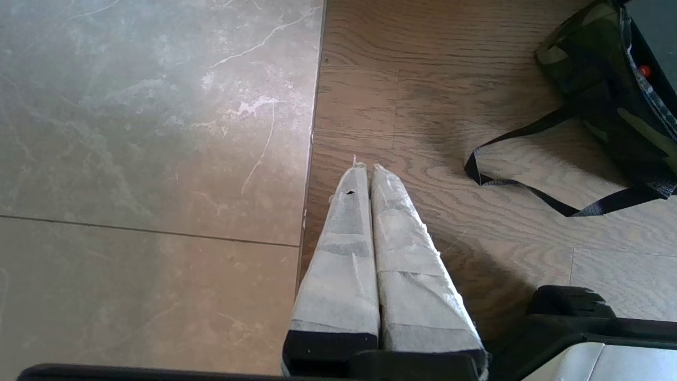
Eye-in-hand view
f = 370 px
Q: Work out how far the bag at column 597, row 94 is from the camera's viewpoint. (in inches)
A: In camera coordinates, the bag at column 597, row 94 has a depth of 19.3 inches.
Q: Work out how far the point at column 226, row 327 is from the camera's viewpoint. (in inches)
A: In camera coordinates, the point at column 226, row 327 has a depth of 22.7 inches.
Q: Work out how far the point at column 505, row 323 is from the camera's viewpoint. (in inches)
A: In camera coordinates, the point at column 505, row 323 has a depth of 22.9 inches.
